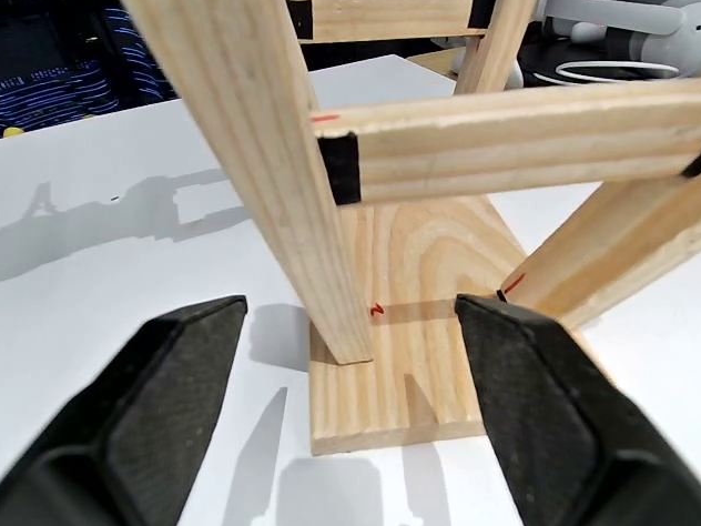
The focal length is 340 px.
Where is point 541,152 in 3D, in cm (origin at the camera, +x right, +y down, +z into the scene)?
(4.3, -2.5, 7.8)

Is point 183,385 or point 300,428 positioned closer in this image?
point 183,385

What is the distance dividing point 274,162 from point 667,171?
3.85 inches

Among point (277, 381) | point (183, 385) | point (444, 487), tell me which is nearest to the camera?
point (183, 385)

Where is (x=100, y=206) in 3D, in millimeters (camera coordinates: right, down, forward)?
(-223, -50, 305)

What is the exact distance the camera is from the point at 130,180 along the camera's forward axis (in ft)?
1.10

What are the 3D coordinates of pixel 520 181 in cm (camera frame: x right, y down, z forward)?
(4.1, -2.0, 8.4)

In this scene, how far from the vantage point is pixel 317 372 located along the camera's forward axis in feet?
0.51

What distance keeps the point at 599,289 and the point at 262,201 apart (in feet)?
0.43

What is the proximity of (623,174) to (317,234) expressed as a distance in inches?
3.09

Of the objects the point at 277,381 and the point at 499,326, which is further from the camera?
the point at 277,381

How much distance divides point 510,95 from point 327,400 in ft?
0.42

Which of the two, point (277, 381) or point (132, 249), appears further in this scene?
point (132, 249)

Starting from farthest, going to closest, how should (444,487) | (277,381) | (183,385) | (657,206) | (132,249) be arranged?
1. (132,249)
2. (277,381)
3. (444,487)
4. (657,206)
5. (183,385)

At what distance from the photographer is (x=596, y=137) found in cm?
7.6

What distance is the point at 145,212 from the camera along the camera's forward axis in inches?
11.65

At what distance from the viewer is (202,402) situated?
74mm

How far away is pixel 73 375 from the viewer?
0.605 feet

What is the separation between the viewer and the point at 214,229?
0.901ft

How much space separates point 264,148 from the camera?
6.8cm

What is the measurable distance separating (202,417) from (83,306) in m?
0.20

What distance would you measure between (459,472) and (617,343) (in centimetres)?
12.0

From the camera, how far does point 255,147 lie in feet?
0.22
